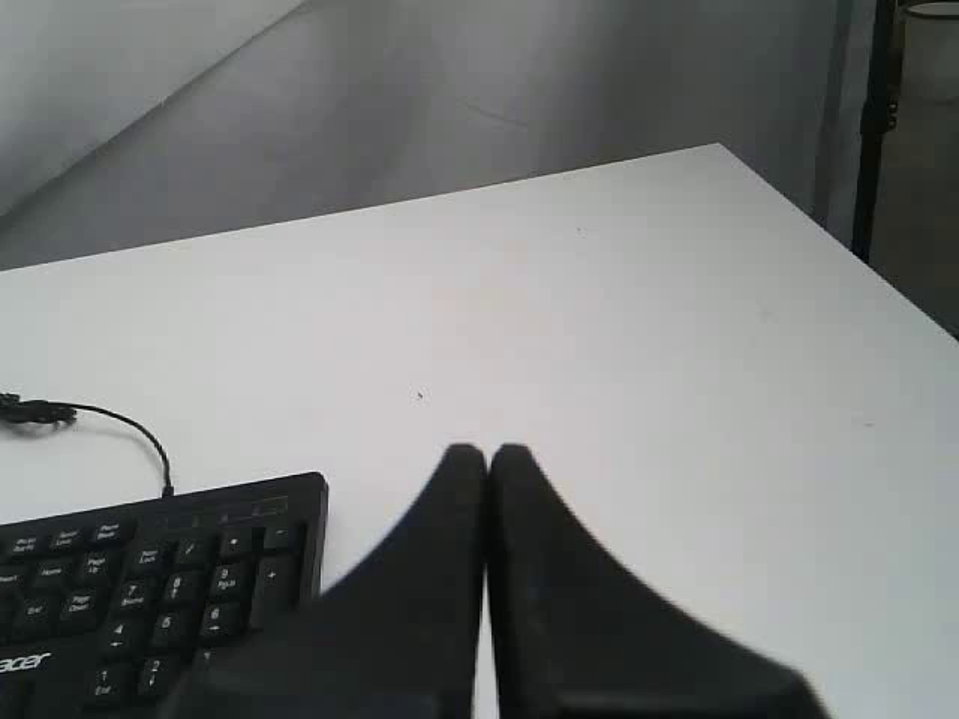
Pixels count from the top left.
What distance is the keyboard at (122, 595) from the robot's fingertips?

253 mm

